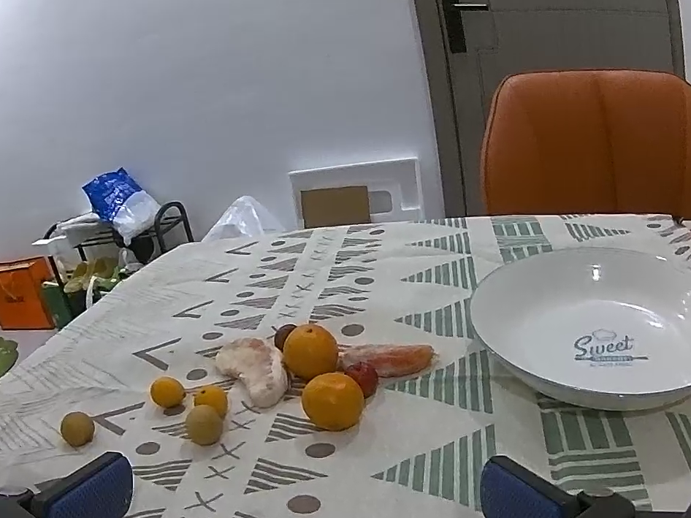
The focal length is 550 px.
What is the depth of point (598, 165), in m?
0.78
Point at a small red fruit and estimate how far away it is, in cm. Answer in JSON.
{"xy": [362, 374], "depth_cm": 37.4}
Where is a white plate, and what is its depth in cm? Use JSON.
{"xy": [602, 328], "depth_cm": 37.9}
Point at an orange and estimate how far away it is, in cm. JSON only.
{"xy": [334, 400], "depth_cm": 34.3}
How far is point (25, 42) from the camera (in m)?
1.91
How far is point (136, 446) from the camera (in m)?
0.38
